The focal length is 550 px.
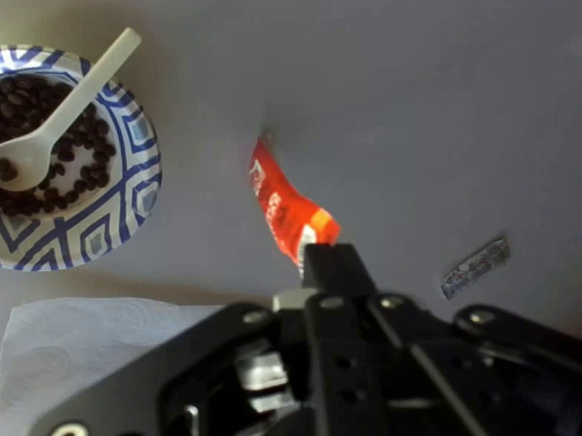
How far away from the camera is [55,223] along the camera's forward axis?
0.369 metres

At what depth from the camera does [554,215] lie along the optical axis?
1.802 feet

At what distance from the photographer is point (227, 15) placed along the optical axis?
348 millimetres

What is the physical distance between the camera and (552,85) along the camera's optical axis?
0.468 m

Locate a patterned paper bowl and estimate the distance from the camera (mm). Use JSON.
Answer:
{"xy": [140, 168], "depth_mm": 355}

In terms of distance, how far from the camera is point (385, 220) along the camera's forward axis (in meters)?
0.484

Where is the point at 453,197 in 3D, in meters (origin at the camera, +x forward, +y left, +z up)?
(0.496, -0.140, 0.017)

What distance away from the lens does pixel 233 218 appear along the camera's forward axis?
0.427m

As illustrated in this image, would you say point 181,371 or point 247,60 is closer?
point 181,371

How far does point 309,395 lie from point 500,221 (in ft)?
1.575

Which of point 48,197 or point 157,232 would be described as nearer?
point 48,197

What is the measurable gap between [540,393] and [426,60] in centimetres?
34.0

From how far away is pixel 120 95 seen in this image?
31.8cm

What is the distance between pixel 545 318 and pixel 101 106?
527 mm

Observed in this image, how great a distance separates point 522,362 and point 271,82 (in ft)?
0.983

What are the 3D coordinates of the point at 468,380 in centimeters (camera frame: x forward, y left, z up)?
(9.7, -3.0, -2.8)

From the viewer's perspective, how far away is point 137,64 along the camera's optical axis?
1.125 feet

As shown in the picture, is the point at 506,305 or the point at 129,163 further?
the point at 506,305
